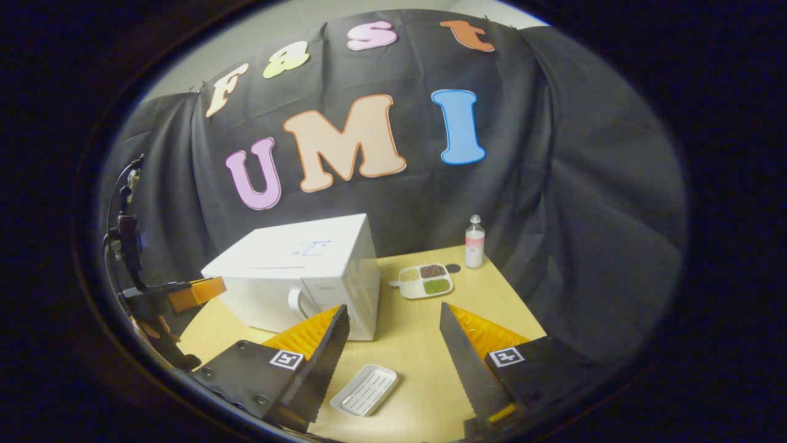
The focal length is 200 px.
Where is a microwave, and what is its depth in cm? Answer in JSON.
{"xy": [308, 271], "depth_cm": 30.2}
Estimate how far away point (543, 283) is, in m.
0.703
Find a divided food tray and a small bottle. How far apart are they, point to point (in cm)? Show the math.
Divided food tray: pixel (425, 279), depth: about 56.9 cm
Small bottle: pixel (474, 242), depth: about 54.1 cm
Offset in the image plane: about 19.0 cm
Depth offset = 56.9 - 54.1 = 2.8 cm
Distance = sqrt(offset in the image plane^2 + depth offset^2) = sqrt(19.0^2 + 2.8^2) = 19.2 cm
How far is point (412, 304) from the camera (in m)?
0.495
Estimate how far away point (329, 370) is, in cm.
7.6
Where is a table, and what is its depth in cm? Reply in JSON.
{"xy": [492, 308], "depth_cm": 41.2}
